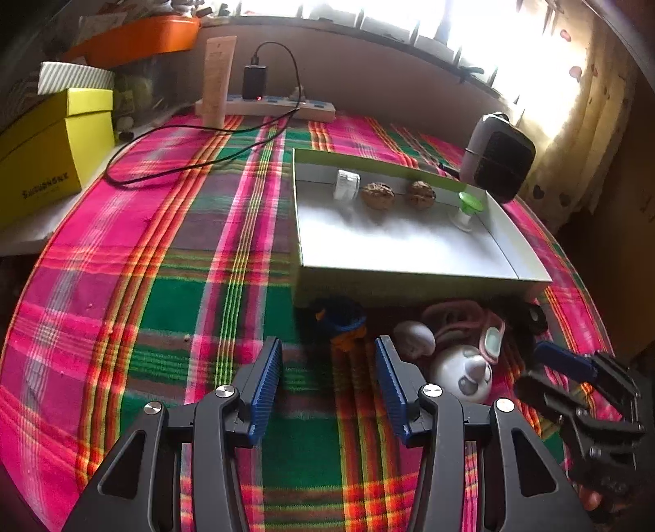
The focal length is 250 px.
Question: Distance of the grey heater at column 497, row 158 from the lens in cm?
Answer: I'd say 27.9cm.

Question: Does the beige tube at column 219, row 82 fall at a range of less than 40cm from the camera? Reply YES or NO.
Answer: YES

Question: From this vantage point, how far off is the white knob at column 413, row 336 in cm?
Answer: That's 12.4cm.

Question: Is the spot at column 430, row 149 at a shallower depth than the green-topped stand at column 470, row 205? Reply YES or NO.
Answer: NO

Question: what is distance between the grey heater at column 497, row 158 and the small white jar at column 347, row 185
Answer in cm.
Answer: About 26.6cm, straight-line.

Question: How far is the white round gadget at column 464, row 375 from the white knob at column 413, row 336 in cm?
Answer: It's about 3.9cm.

